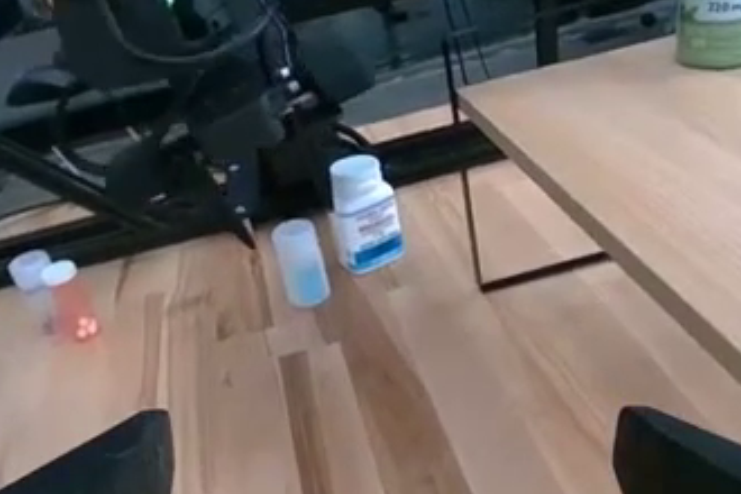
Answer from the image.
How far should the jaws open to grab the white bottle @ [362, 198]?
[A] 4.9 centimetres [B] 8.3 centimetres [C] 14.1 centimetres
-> A
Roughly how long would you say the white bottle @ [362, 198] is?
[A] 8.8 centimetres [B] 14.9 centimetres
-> A
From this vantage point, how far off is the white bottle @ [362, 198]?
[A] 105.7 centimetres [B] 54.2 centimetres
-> B
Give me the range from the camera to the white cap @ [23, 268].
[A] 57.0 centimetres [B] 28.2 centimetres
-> A
